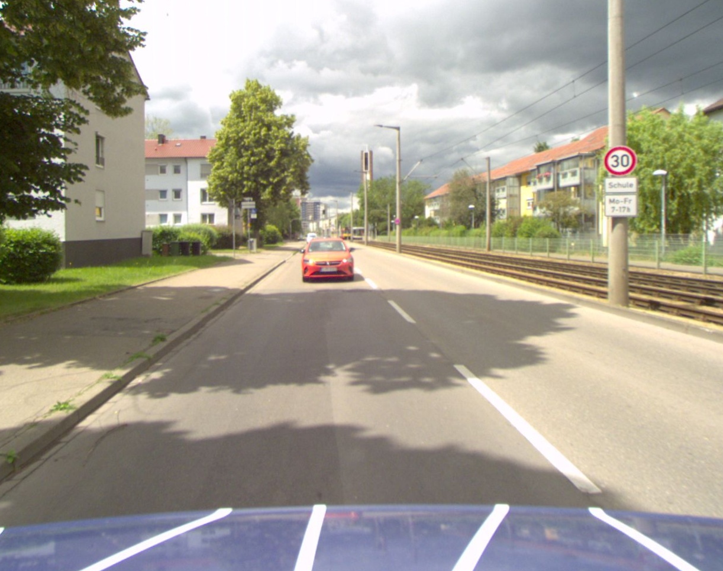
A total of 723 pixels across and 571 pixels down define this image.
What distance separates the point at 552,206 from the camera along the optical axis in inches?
1850

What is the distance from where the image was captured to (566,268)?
84.0 feet

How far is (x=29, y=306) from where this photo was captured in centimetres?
1115

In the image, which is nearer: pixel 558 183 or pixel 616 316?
pixel 616 316

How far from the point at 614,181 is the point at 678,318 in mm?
2840

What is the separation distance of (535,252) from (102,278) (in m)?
25.0

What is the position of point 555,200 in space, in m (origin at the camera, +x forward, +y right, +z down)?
(46.37, 16.05, -7.27)

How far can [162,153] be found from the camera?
176ft

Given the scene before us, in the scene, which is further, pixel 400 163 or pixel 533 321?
pixel 400 163

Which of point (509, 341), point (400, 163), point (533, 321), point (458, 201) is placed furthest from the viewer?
point (458, 201)

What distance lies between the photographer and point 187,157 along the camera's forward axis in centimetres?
5382

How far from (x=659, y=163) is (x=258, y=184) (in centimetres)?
3227

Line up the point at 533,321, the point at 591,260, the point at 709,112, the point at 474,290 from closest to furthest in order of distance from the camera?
the point at 533,321
the point at 474,290
the point at 591,260
the point at 709,112

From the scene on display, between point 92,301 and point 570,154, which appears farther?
point 570,154

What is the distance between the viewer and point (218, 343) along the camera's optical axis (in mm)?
8593

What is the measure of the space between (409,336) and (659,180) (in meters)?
24.1

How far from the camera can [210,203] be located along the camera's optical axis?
5403 cm

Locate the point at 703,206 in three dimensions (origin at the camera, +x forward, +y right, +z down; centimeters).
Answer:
(2834, 1701, -409)

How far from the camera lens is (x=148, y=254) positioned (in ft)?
95.8

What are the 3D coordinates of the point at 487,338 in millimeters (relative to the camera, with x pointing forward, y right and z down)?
(8710, 1910, 793)

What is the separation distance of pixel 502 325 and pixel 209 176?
49.1 meters

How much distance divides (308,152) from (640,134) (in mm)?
29487

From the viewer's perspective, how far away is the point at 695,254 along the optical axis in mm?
23144
